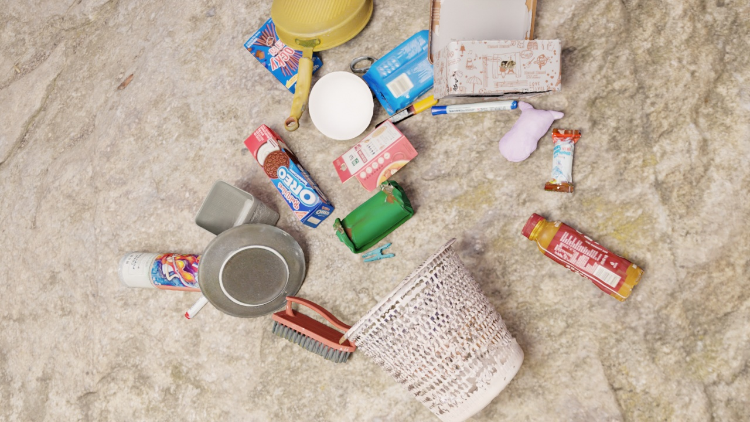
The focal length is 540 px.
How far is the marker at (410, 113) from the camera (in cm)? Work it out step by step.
Edges: (376, 128), (434, 98)
True size across the line of sight ~ 11.7 cm
Size in the image = sqrt((434 - 376)**2 + (128 - 98)**2) = 65 px
Distance = focal length * true size / size in the image = 540 * 11.7 / 65 = 97.2 cm
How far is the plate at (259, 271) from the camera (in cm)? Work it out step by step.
Edges: (198, 270), (306, 270)
True size across the line of sight ~ 18.1 cm
Size in the image = 306 - 198 = 108 px
Distance = focal length * true size / size in the image = 540 * 18.1 / 108 = 90.5 cm
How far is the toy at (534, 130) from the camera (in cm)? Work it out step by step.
Edges: (540, 109), (515, 162)
True size across the line of sight ~ 9.6 cm
Size in the image = sqrt((540 - 515)**2 + (162 - 109)**2) = 59 px
Distance = focal length * true size / size in the image = 540 * 9.6 / 59 = 87.9 cm
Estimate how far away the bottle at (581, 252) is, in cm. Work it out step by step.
Edges: (526, 223), (634, 286)
True size across the line of sight ~ 18.7 cm
Size in the image = sqrt((634 - 526)**2 + (286 - 223)**2) = 125 px
Distance = focal length * true size / size in the image = 540 * 18.7 / 125 = 80.8 cm
